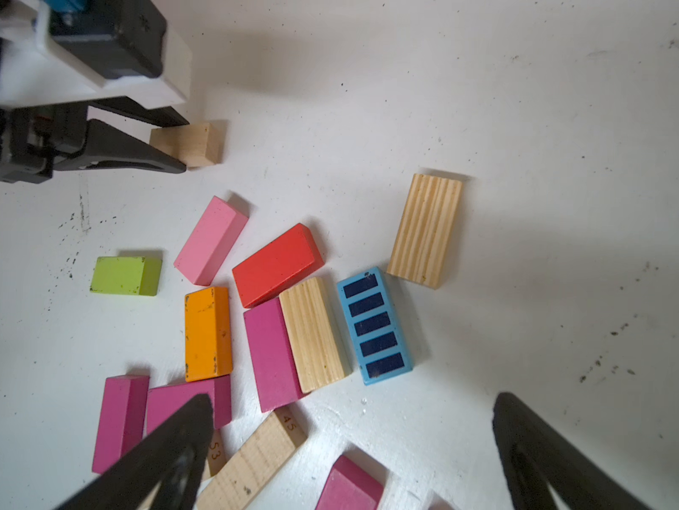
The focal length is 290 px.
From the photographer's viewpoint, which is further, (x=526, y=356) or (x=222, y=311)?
(x=222, y=311)

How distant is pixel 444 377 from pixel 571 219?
10.8cm

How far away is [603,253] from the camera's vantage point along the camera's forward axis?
0.482 ft

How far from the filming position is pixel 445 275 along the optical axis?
172mm

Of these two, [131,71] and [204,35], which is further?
[204,35]

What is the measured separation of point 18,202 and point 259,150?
1.079 ft

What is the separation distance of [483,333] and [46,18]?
0.25 metres

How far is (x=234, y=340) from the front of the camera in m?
0.21

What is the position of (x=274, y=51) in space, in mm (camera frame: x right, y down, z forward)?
(-58, -171, 256)

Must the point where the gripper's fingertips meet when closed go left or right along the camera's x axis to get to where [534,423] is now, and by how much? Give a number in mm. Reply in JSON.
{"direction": "right", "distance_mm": 52}

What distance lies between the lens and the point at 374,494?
0.15m

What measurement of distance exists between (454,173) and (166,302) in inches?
9.47

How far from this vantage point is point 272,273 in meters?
0.20

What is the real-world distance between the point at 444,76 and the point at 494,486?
232mm

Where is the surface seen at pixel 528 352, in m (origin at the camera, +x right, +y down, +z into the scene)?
(0.101, 0.048, 0.150)

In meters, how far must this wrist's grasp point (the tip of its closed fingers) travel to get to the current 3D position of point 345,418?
0.09

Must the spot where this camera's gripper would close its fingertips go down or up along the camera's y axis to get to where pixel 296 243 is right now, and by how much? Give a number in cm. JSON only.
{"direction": "up", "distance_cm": 5.7}

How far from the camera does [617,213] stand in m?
0.15

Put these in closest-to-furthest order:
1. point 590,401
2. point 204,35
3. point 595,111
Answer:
1. point 590,401
2. point 595,111
3. point 204,35

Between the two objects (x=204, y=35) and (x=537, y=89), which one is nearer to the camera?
(x=537, y=89)

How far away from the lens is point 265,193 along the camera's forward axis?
0.749 ft

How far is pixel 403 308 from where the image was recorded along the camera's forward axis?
0.578ft

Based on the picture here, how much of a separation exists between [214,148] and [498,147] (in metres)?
0.22

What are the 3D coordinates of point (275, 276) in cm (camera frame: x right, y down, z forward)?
(-4.3, 1.3, 19.3)

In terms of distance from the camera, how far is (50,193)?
326 mm

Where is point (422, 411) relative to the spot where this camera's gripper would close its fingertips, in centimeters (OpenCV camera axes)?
(4.4, 3.3, 6.6)

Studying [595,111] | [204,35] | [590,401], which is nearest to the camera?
[590,401]
